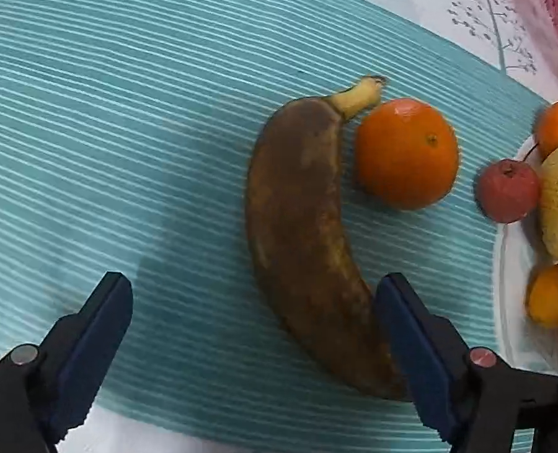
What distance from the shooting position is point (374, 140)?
0.446ft

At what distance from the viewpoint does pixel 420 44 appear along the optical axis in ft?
0.619

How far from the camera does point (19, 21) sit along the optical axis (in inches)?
5.38

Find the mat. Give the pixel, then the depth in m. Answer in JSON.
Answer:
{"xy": [34, 130], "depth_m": 0.132}

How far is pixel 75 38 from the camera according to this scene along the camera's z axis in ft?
0.468

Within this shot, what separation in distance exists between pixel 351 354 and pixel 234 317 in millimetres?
46

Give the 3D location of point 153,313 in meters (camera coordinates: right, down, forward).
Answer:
(-0.045, 0.033, 0.133)

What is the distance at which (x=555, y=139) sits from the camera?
17.5cm

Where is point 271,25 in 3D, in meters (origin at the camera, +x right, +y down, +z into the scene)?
(-0.002, -0.097, 0.166)

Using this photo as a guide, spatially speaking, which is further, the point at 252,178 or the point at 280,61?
the point at 280,61

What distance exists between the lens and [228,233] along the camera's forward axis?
145 millimetres

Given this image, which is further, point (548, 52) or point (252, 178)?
point (548, 52)

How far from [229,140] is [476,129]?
0.136 meters

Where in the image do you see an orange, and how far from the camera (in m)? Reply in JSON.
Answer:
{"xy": [407, 153], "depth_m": 0.132}

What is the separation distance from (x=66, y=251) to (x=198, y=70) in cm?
9.5

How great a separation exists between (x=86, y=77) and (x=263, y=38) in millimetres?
84

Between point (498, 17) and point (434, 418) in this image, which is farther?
point (498, 17)

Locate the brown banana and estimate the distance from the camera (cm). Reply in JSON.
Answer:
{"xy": [302, 241], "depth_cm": 12.1}

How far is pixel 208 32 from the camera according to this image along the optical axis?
0.159m

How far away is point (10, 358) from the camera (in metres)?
0.067
